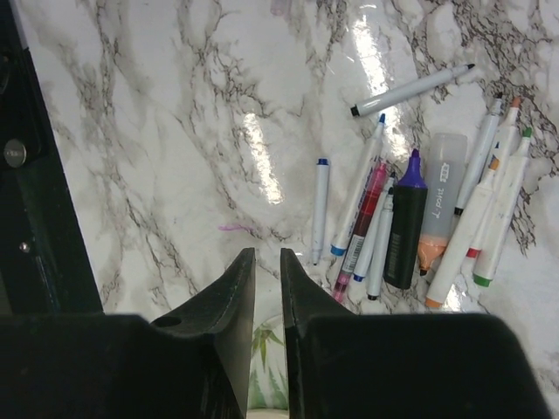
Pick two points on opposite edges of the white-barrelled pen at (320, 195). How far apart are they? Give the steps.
Real size ≈ 8.4 cm
Edges: (316, 264), (323, 158)
Size in pixels = √((323 - 316)² + (264 - 158)²) = 106 px
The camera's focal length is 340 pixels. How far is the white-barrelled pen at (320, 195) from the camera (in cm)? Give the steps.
Distance = focal length · real size / size in pixels = 340 · 8.4 / 106 = 26.9 cm
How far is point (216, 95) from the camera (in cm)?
29.5
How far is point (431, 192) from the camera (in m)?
0.24
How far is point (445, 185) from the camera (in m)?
0.24
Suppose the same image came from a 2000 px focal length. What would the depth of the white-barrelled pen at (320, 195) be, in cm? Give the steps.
Distance = focal length · real size / size in pixels = 2000 · 8.4 / 106 = 158.5 cm
